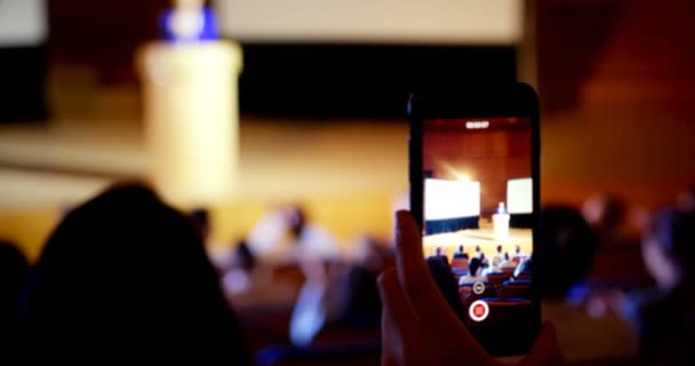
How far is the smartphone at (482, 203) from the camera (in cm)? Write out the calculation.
Opposite edges: (487, 86), (492, 354)
Real span across the line of sight ≈ 24.3 cm
Span in the image = √((492 − 487)² + (354 − 86)²) = 268 px
Focal length ≈ 850 px
Depth = focal length × real span / span in the image = 850 × 24.3 / 268 = 77.1 cm
